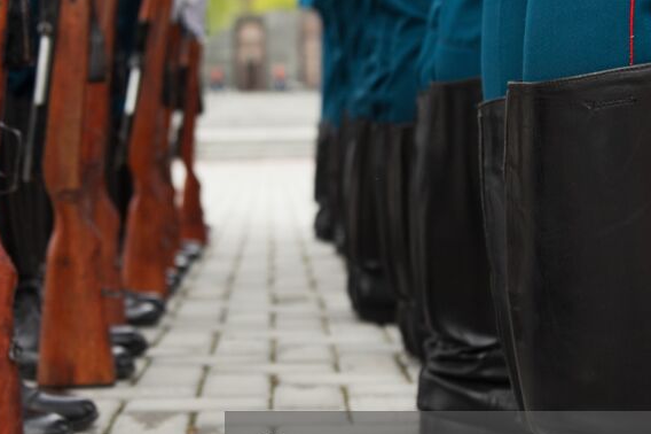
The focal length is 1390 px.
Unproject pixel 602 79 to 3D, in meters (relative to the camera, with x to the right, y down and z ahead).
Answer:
(0.32, -0.16, 1.62)

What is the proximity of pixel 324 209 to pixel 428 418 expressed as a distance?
5.53 metres

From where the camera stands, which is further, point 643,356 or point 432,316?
point 432,316

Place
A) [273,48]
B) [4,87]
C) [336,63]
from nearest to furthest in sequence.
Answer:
[4,87]
[336,63]
[273,48]

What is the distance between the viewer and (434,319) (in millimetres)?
2751

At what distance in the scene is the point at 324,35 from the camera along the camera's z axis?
10.2 metres

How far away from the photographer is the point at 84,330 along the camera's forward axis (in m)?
3.34

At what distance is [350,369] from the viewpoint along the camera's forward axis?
11.7ft

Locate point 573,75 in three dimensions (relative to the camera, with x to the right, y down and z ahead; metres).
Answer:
(0.29, -0.17, 1.65)

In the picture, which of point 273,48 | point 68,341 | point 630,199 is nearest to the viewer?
point 630,199

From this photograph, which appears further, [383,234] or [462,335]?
[383,234]

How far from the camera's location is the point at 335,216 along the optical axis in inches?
293

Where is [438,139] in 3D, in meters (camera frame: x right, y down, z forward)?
(0.22, -0.15, 2.78)

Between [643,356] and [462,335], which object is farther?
[462,335]

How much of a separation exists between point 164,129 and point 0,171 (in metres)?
3.61

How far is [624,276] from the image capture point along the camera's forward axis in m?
1.62

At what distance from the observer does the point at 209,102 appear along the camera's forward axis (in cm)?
3489

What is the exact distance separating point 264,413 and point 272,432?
0.67ft

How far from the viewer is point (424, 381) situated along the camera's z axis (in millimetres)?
2753

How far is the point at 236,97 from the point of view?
3758 cm

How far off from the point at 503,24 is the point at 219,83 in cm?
4612

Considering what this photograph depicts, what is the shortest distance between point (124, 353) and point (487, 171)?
1.84 meters

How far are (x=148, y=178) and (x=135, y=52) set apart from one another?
812mm
